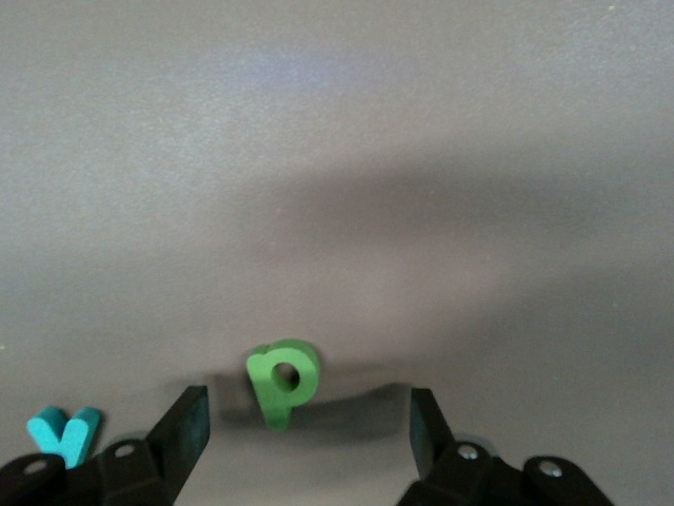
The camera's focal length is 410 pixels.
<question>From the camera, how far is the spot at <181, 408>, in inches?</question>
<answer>About 5.2 inches.</answer>
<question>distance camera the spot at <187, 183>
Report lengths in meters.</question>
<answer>About 0.141 meters.</answer>
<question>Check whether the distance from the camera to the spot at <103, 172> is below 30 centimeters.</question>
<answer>Yes.</answer>
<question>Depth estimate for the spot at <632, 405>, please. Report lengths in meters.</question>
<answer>About 0.155 meters.</answer>
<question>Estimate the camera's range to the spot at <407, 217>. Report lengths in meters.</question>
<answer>About 0.142 meters.</answer>
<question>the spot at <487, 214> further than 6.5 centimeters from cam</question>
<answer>Yes.</answer>
